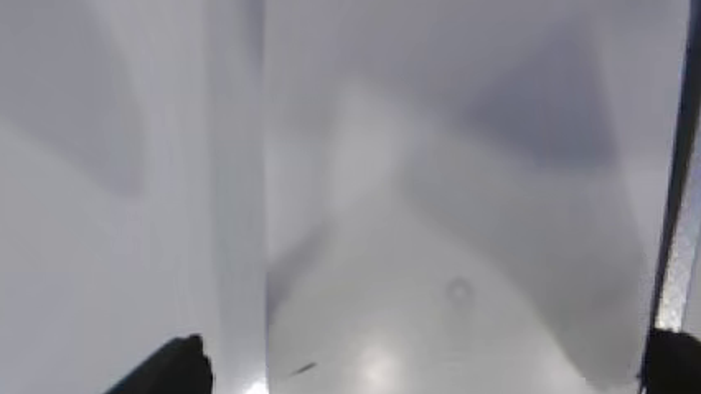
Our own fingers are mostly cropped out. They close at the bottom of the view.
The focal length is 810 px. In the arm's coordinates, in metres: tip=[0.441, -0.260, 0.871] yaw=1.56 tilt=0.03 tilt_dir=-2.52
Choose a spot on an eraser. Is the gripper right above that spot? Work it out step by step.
Eraser: pixel (469, 248)
Where the gripper would land: (423, 354)
Gap right in the image ≈ 0.007 m
Gap up in the image ≈ 0.018 m
Image right, in the arm's axes = (cos(yaw), sin(yaw)) = (cos(1.56), sin(1.56)) = (0.011, 1.000)
Image up, in the arm's axes = (-sin(yaw), cos(yaw)) = (-1.000, 0.011)
Move = gap right × image right + gap up × image up = 0.007 × (0.011, 1.000) + 0.018 × (-1.000, 0.011) = (-0.018, 0.007) m
Target = tip + move = (0.441, -0.260) + (-0.018, 0.007) = (0.423, -0.253) m
Distance to move = √((-0.018)² + 0.007²) = 0.019 m
Lined up (within 0.02 m)? 0.019 < 0.02, so yes
